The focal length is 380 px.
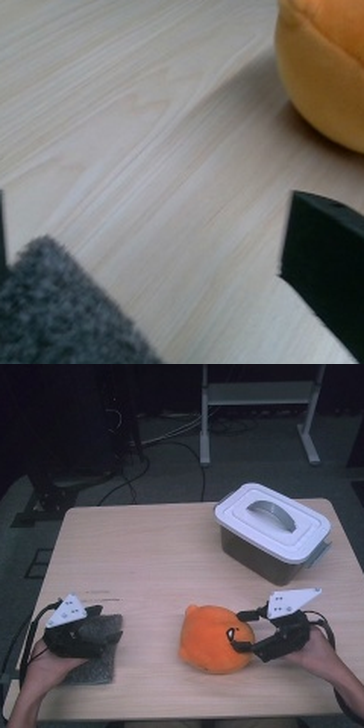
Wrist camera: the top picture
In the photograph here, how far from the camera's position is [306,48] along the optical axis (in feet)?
0.686

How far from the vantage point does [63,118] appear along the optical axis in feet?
0.779

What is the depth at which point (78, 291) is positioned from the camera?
0.488 ft

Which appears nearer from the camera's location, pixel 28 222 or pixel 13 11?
pixel 28 222

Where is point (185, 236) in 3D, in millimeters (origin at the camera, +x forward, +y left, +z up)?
(196, -1, -28)

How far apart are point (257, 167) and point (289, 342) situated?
0.321 feet

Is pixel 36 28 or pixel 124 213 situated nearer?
pixel 124 213

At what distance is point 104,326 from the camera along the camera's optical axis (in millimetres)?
144

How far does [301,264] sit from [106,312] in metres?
0.083

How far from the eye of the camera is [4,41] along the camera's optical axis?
283 millimetres

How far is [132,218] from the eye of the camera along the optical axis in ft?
0.649

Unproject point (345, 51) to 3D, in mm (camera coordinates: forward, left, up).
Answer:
(204, -78, 64)

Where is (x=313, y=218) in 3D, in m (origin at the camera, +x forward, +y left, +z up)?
(0.094, -0.029, -0.008)

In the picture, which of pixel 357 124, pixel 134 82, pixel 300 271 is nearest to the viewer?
pixel 300 271

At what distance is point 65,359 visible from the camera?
132 millimetres

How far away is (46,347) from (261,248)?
113mm

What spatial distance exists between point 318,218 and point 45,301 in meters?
0.105

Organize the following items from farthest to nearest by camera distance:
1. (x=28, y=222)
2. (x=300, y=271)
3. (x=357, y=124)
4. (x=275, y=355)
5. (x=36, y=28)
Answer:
(x=36, y=28)
(x=357, y=124)
(x=28, y=222)
(x=275, y=355)
(x=300, y=271)

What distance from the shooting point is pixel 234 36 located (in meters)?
0.322

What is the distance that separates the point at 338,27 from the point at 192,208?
11.3 cm

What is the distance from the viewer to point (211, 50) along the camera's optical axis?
0.306 metres

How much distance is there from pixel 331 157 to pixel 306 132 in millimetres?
23

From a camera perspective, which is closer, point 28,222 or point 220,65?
point 28,222
